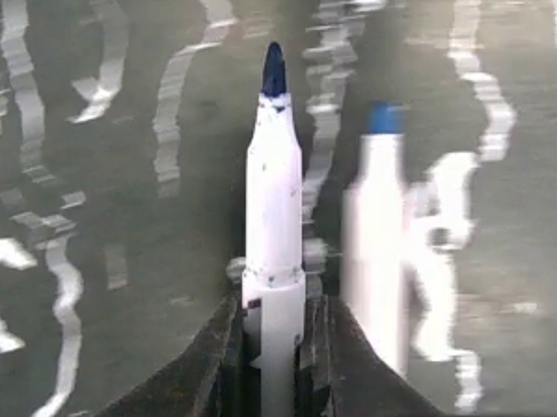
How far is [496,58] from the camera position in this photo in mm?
161

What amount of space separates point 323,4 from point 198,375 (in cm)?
9.4

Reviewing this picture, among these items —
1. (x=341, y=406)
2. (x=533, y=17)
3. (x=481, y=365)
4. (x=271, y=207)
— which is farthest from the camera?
(x=481, y=365)

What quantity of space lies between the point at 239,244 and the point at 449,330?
0.182 feet

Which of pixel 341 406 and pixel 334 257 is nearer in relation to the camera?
pixel 341 406

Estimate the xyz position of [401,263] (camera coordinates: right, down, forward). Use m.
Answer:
(0.029, 0.013, 0.169)

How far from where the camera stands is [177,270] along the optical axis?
7.06 inches

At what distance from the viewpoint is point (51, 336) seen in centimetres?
18.6

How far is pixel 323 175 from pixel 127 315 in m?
0.060

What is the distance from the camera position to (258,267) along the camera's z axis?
0.140 m

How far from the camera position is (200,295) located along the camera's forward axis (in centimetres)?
18.0

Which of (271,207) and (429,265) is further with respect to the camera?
(429,265)

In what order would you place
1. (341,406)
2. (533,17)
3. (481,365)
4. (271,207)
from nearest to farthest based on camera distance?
(341,406) → (271,207) → (533,17) → (481,365)

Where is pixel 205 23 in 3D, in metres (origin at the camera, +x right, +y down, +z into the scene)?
(-0.016, -0.041, 0.164)

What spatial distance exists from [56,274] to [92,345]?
0.066 feet

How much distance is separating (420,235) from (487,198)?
1.8cm

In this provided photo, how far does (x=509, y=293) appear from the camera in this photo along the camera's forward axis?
0.174 metres

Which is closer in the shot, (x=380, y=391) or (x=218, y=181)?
(x=380, y=391)

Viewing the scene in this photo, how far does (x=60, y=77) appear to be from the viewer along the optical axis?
0.170 meters

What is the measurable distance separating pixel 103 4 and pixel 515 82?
0.305 ft

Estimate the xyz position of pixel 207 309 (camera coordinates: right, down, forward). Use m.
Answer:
(-0.017, 0.025, 0.181)

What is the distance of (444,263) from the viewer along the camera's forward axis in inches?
6.83

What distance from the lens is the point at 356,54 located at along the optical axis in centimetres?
16.3
